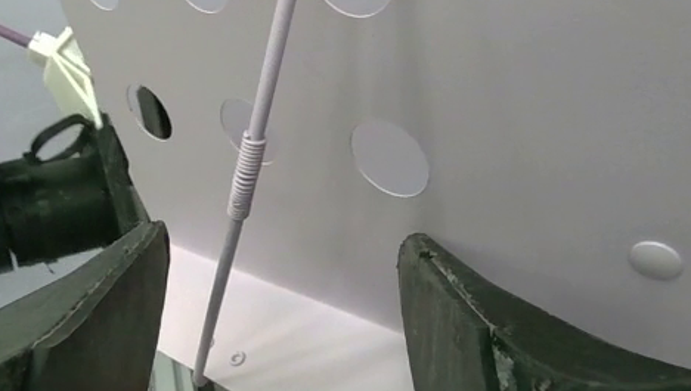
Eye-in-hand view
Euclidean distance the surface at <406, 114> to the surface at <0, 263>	28.3 centimeters.
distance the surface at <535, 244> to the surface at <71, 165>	29.1 centimeters.
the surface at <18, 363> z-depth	6.9 centimeters.
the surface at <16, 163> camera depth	34.3 centimeters.
